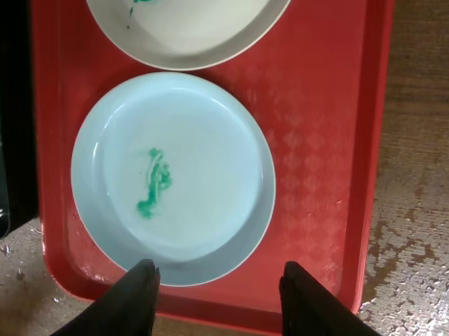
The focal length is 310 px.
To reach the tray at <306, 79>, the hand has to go right.
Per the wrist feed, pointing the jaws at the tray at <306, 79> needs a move up.
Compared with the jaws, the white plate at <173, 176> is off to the left.
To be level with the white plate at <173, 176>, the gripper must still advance one hundred eighty-three millimetres.
